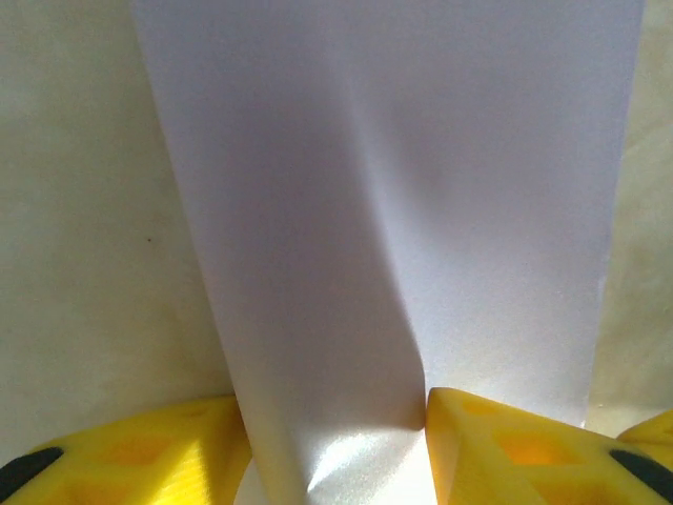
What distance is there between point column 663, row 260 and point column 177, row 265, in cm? 11.6 centimetres
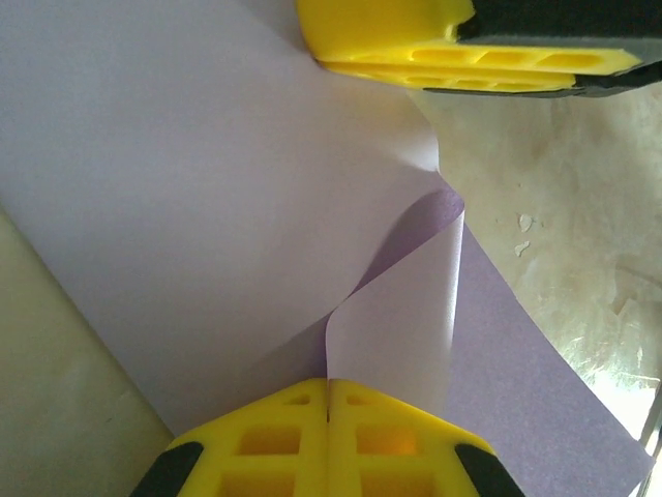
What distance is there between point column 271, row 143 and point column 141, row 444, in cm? 6.6 centimetres
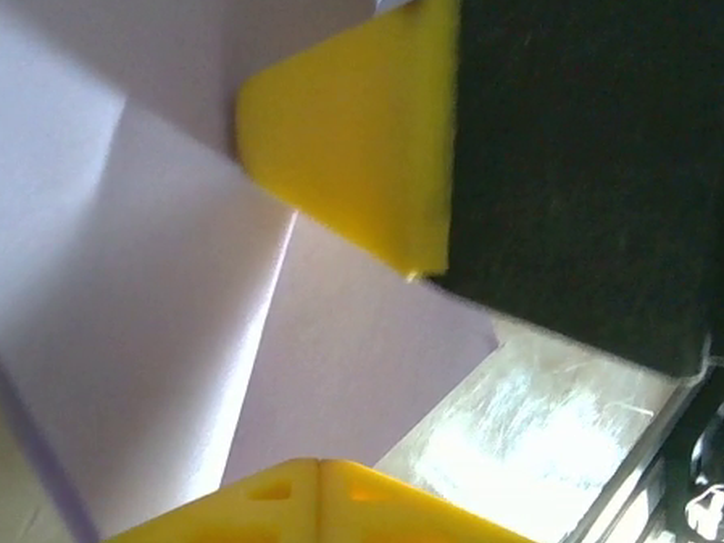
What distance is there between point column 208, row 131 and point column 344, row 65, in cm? 2.8 centimetres
